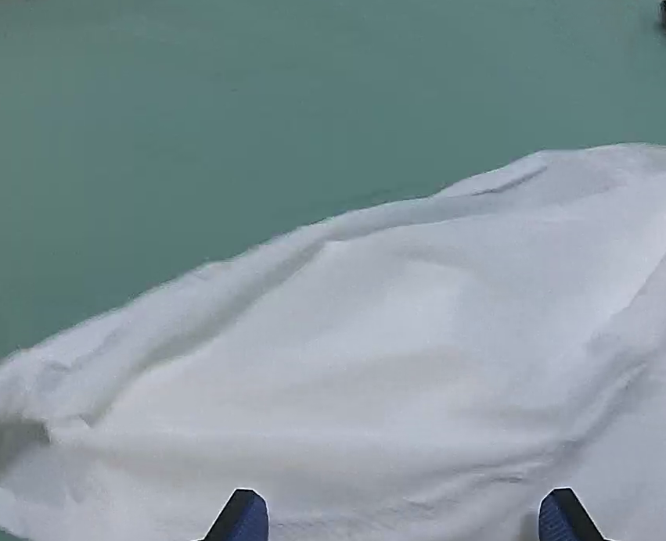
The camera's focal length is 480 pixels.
[INFO] estimated 3D distance, the bed located at x=269, y=91 to the spot at pixel x=639, y=139: 0.276m.
[INFO] measured depth of the bed located at x=269, y=91: 0.327m.
[INFO] nearest to cam (the spot at pixel x=639, y=139|the spot at pixel x=395, y=165): The spot at pixel x=395, y=165.
[INFO] the spot at pixel x=66, y=494 z distance from camera: 0.143m.
